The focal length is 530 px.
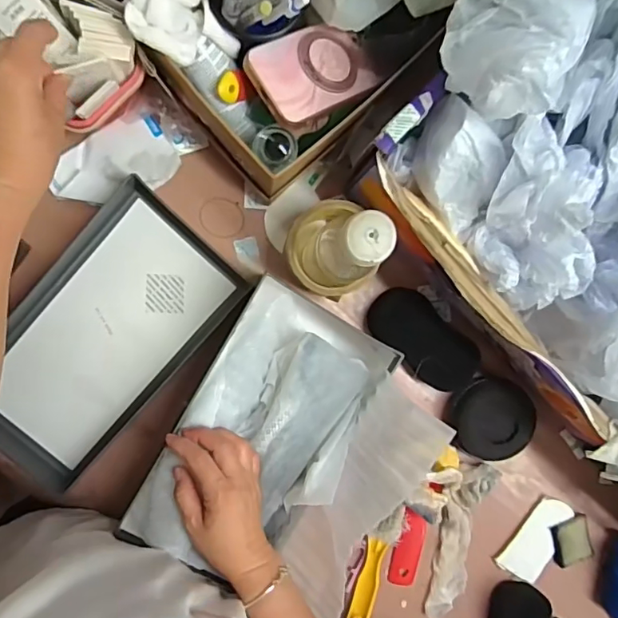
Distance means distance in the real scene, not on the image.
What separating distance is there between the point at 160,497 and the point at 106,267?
24.7 centimetres

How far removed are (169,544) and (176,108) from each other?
1.375ft

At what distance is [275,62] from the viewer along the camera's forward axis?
483mm

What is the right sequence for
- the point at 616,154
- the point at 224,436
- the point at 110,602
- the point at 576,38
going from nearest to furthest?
the point at 110,602, the point at 576,38, the point at 616,154, the point at 224,436

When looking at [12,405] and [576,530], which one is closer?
[12,405]

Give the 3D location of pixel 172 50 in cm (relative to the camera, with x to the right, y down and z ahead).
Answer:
(-11.3, -20.6, 45.6)

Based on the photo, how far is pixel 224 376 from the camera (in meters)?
0.50

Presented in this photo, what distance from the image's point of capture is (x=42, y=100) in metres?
0.40

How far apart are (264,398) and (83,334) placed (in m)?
0.21

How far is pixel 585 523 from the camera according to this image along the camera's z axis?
618 millimetres

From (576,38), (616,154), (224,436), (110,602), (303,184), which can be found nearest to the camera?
(110,602)

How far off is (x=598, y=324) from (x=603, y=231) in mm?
83

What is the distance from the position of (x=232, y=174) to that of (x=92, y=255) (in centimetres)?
17.1

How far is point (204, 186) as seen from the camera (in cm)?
57.3

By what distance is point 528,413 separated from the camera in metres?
0.59

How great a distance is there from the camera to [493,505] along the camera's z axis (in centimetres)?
60.9

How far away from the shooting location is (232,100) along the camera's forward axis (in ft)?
1.62

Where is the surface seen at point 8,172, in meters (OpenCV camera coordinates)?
(-0.218, -0.096, 0.385)

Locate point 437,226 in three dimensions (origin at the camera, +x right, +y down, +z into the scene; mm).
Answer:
(105, -65, 453)

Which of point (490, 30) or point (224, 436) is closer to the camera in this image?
point (490, 30)

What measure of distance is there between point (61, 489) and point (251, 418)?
0.716 feet

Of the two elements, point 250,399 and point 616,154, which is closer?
point 616,154

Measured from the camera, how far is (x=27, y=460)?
526 millimetres
